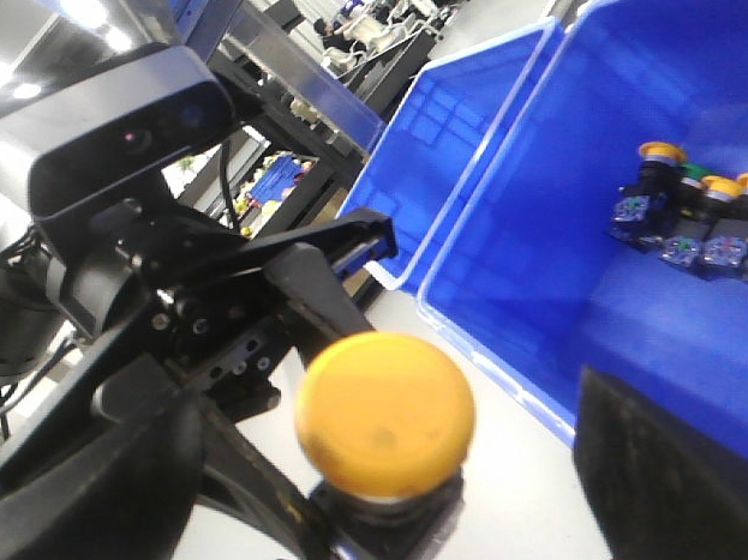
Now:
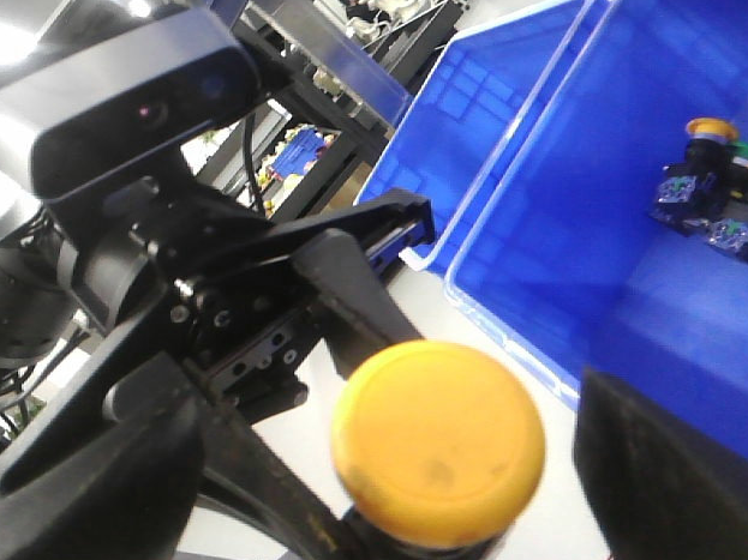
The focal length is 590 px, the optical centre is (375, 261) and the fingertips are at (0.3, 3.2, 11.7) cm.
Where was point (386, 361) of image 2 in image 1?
[341, 349]
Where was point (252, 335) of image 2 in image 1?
[228, 341]
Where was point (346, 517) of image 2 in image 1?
[312, 495]
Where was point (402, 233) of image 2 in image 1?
[366, 248]
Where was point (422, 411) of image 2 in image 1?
[368, 387]
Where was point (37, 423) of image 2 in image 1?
[28, 423]
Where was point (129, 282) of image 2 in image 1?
[114, 293]
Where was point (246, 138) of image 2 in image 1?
[222, 167]
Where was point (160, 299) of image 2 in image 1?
[143, 307]
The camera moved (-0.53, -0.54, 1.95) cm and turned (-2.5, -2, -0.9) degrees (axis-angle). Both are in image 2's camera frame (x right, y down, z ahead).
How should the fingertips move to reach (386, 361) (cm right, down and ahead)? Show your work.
In image 1: (341, 349)
Lens distortion: small
Without the rotation = (341, 349) rotated by (2.5, 2, 0.9) degrees = (361, 322)
Parallax in y = 322 − 361 = -39 px
Pixels from centre = 322 − 261 = 61 px
Depth = (focal length × move down − pixels from centre × move ahead) ÷ parallax = (590 × (-0.54) − 61 × 1.95) ÷ (-39) = (-318.6 − 118.95) ÷ (-39) = -437.55 ÷ (-39) = 11.2 cm
Right of the camera = (x − centre x) × depth ÷ focal length = (386 − 375) × 11.2 ÷ 590 = 0.2 cm
Down from the camera = (y − centre y) × depth ÷ focal length = (361 − 261) × 11.2 ÷ 590 = 1.9 cm
Offset = (right, down, depth) − fingertips = (0.2, 1.9, 11.2) − (0.3, 3.2, 11.7) = (-0.1, -1.3, -0.5) cm
Between the fingers? maybe
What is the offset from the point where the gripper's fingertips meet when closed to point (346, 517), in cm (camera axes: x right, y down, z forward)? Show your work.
In image 1: (312, 495)
Lens distortion: small
Without the rotation = (312, 495) rotated by (2.5, 2, 0.9) degrees = (330, 464)
Parallax in y = 464 − 517 = -53 px
Pixels from centre = 464 − 261 = 203 px
Depth = (focal length × move down − pixels from centre × move ahead) ÷ parallax = (590 × (-0.54) − 203 × 1.95) ÷ (-53) = (-318.6 − 395.85) ÷ (-53) = -714.45 ÷ (-53) = 13.5 cm
Right of the camera = (x − centre x) × depth ÷ focal length = (346 − 375) × 13.5 ÷ 590 = -0.7 cm
Down from the camera = (y − centre y) × depth ÷ focal length = (517 − 261) × 13.5 ÷ 590 = 5.9 cm
Offset = (right, down, depth) − fingertips = (-0.7, 5.9, 13.5) − (0.3, 3.2, 11.7) = (-1.0, 2.7, 1.8) cm
Between the fingers? no
